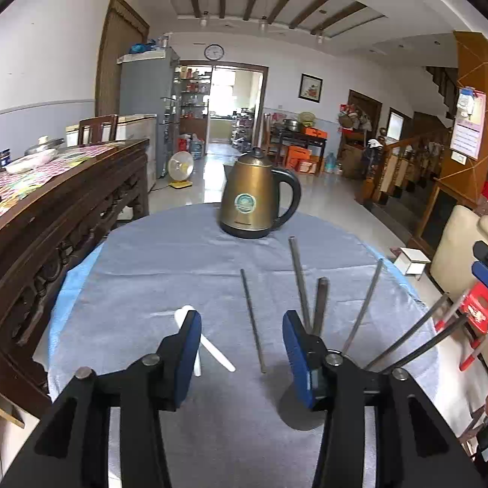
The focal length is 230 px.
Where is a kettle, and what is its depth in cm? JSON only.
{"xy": [249, 210], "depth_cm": 58.4}
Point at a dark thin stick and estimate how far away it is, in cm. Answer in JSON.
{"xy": [249, 304], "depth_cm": 43.4}
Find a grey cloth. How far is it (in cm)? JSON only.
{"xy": [228, 436], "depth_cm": 23.2}
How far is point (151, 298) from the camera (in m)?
0.411
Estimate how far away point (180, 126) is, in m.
3.842
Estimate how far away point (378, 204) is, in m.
2.797
